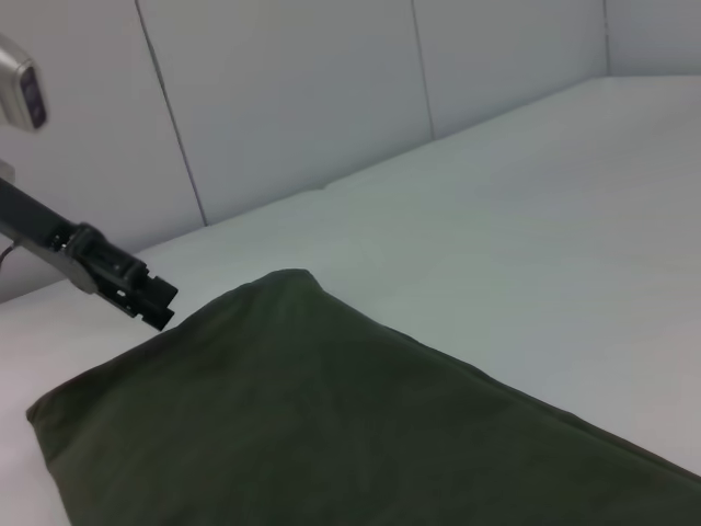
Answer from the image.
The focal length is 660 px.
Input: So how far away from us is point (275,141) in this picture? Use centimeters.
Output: 89.7 centimeters
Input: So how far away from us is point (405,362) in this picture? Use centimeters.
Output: 44.4 centimeters
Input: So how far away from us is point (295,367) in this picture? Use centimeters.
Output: 47.2 centimeters
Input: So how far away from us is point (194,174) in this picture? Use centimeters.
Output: 85.3 centimeters
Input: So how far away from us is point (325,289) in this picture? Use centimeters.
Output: 58.7 centimeters
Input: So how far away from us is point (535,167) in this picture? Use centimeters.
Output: 78.5 centimeters
